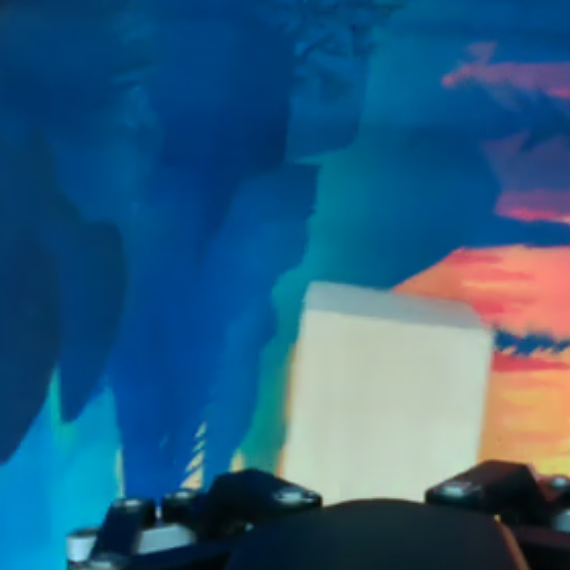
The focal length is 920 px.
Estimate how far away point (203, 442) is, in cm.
35.6
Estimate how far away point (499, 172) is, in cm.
34.7
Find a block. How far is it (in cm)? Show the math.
Location: (387, 395)
Edge pixels: (288, 388), (485, 411)
Size in pixels = √((485 − 288)² + (411 − 388)²) = 198 px
True size ≈ 6.4 cm
Distance from the camera = focal length × true size / size in pixels = 920 × 6.4 / 198 = 29.7 cm
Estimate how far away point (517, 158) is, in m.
0.35
